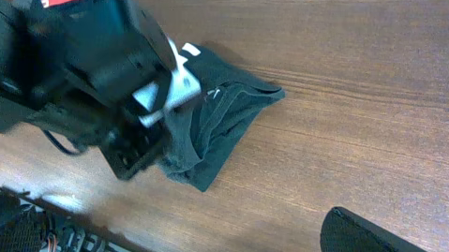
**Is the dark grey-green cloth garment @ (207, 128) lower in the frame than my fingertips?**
No.

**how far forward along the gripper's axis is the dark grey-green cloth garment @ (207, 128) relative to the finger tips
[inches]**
Looking down the gripper's axis, the fingertips are behind the dark grey-green cloth garment @ (207, 128) by 14.7 inches.

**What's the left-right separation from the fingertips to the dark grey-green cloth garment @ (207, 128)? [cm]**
Centering the tool tip on the dark grey-green cloth garment @ (207, 128) calls for a sideways translation of 4.1 centimetres to the right.

